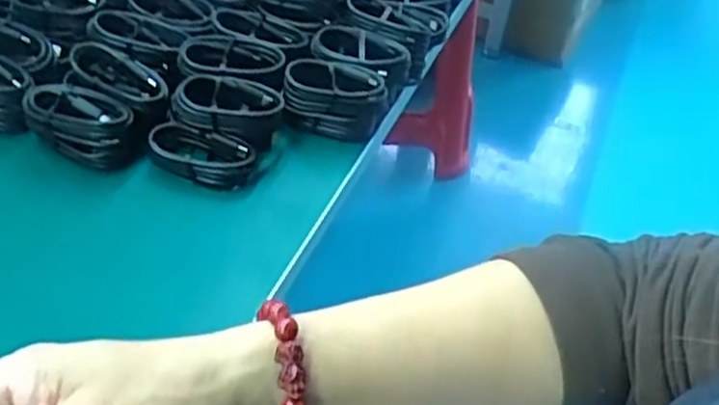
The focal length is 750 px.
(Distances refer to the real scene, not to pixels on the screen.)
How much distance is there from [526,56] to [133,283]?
1434 mm

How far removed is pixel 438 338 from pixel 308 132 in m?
0.264

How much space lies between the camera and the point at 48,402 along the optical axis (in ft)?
0.898

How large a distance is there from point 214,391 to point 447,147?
127.4cm

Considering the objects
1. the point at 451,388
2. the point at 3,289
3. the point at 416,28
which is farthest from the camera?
the point at 416,28

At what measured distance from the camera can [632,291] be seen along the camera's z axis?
13.08 inches

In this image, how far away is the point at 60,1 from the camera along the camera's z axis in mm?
575

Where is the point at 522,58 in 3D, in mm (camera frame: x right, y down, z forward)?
(385, -339, 1756)

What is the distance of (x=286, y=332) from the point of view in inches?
11.72

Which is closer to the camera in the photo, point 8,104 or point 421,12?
point 8,104

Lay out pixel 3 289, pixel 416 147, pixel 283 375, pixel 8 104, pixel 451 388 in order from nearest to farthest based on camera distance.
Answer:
pixel 283 375 < pixel 451 388 < pixel 3 289 < pixel 8 104 < pixel 416 147

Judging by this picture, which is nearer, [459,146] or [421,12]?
[421,12]

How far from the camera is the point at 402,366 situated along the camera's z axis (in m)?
0.315

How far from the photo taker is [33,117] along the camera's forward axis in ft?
1.608

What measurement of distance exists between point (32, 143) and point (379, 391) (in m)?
0.324

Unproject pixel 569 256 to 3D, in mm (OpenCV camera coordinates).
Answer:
(99, 26, 353)

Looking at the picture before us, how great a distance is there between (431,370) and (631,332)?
91mm

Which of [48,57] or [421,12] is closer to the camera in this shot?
[48,57]

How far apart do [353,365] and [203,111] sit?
25.1 cm

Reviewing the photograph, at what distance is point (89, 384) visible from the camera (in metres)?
0.271

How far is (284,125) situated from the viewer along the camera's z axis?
54.8 cm

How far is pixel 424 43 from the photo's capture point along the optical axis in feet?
1.975

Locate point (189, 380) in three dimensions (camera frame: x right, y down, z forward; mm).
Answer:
(-63, 66, 278)
